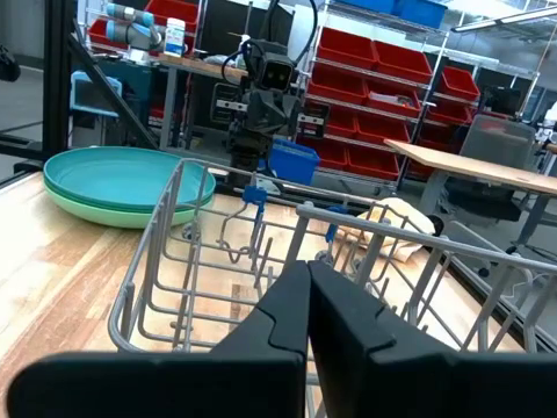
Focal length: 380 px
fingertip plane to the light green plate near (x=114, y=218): 356 millimetres
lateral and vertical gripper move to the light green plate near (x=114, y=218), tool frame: left: 215 millimetres, down: 125 millimetres
